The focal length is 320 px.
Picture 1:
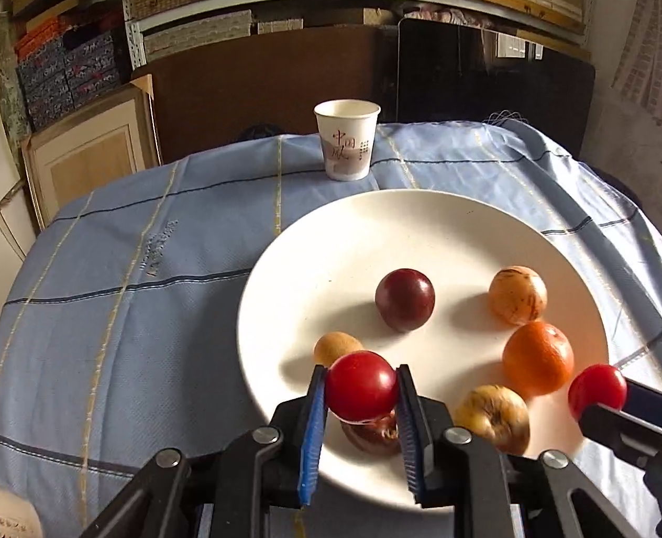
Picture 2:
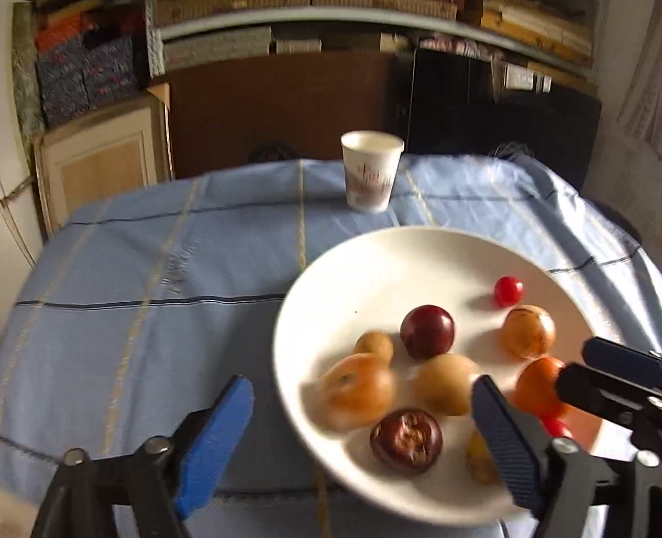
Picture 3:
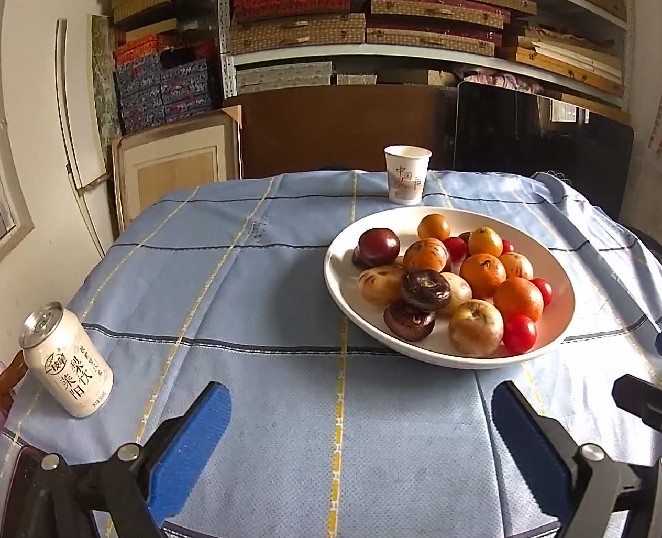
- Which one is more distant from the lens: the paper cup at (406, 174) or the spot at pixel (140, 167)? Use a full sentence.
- Between the paper cup at (406, 174) and the spot at pixel (140, 167), the one lying at greater depth is the spot at pixel (140, 167).
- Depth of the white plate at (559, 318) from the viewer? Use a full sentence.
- Along the camera's viewing axis, the white plate at (559, 318) is 240 millimeters out.
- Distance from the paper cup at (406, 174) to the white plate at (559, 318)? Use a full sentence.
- The real-world distance between the white plate at (559, 318) and the paper cup at (406, 174) is approximately 310 millimeters.
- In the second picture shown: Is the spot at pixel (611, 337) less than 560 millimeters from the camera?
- yes
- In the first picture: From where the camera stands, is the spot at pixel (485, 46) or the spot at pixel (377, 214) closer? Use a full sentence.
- Of the spot at pixel (485, 46) and the spot at pixel (377, 214), the camera is closer to the spot at pixel (377, 214).
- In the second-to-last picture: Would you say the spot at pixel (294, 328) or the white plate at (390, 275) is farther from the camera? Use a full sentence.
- Of the two, the spot at pixel (294, 328) and the white plate at (390, 275), the farther is the white plate at (390, 275).
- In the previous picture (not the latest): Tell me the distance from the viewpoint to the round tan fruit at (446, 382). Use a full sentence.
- The scene depth at the round tan fruit at (446, 382) is 177 millimeters.
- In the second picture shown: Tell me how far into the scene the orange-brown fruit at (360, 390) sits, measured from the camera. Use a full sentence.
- The orange-brown fruit at (360, 390) appears at a camera distance of 172 millimeters.
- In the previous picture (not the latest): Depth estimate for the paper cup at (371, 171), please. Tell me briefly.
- The paper cup at (371, 171) sits 350 millimeters from the camera.
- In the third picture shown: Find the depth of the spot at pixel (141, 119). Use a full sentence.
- From where the picture was taken, the spot at pixel (141, 119) is about 1249 millimeters away.
